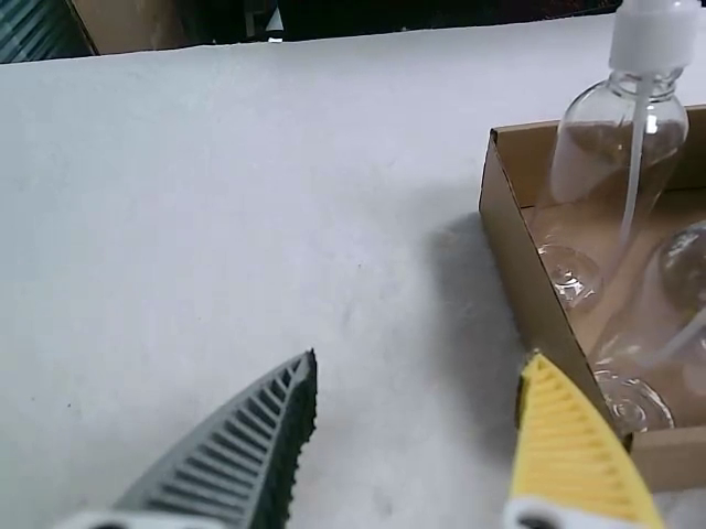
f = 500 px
<question>Which has the larger distance to the camera, the surface at column 95, row 314 or the surface at column 687, row 441? Reply in plain English.</question>
<answer>The surface at column 95, row 314 is the farther one.</answer>
<question>Which has the larger distance to the camera, the surface at column 266, row 299 or the surface at column 223, row 445? Reply in plain English.</question>
<answer>The surface at column 266, row 299 is the farther one.</answer>
<question>Which has the larger distance to the camera, the surface at column 103, row 93 or the surface at column 246, row 428? Reply in plain English.</question>
<answer>The surface at column 103, row 93 is the farther one.</answer>
